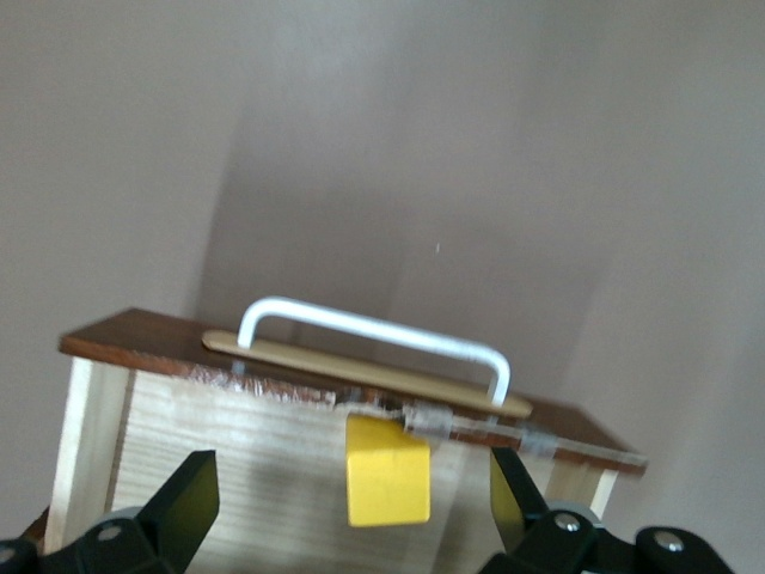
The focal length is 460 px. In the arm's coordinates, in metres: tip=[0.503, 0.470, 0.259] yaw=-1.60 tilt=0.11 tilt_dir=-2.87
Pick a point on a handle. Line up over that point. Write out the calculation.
Handle: pixel (378, 329)
Spot straight below the gripper: (360, 291)
Offset right in the picture ≈ 0.012 m
Offset up in the picture ≈ 0.010 m (measured in the arm's xy plane; from this camera angle, the point appears below the landing spot)
Picture right, in the arm's axes = (cos(yaw), sin(yaw)) = (cos(-1.60), sin(-1.60)) = (-0.029, -1.000)
Picture up, in the arm's axes = (-sin(yaw), cos(yaw)) = (1.000, -0.029)
Move = offset right · picture right + offset up · picture up = 0.012 · (-0.029, -1.000) + 0.010 · (1.000, -0.029) = (0.010, -0.012) m
Goal = tip + move = (0.503, 0.470) + (0.010, -0.012) = (0.513, 0.458) m
Distance to move = √(0.010² + (-0.012)²) = 0.016 m
Lined up before moving (within 0.02 m)? 0.016 < 0.02, so yes
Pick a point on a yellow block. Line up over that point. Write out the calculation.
Yellow block: pixel (386, 460)
Spot straight below the gripper: (360, 291)
Offset right in the picture ≈ 0.015 m
Offset up in the picture ≈ -0.057 m
Picture right, in the arm's axes = (cos(yaw), sin(yaw)) = (cos(-1.60), sin(-1.60)) = (-0.029, -1.000)
Picture up, in the arm's axes = (-sin(yaw), cos(yaw)) = (1.000, -0.029)
Move = offset right · picture right + offset up · picture up = 0.015 · (-0.029, -1.000) + (-0.057) · (1.000, -0.029) = (-0.057, -0.013) m
Goal = tip + move = (0.503, 0.470) + (-0.057, -0.013) = (0.446, 0.457) m
Distance to move = √((-0.057)² + (-0.013)²) = 0.058 m
Lined up before moving (within 0.02 m)? 0.058 ≥ 0.02, so no
